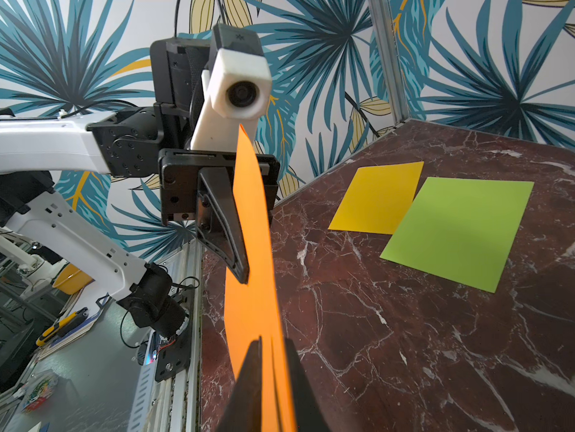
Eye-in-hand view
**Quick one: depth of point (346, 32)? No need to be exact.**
roughly 65 centimeters

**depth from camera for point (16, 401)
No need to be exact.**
roughly 54 centimeters

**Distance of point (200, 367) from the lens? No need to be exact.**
roughly 43 centimeters

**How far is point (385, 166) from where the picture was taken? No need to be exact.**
roughly 61 centimeters

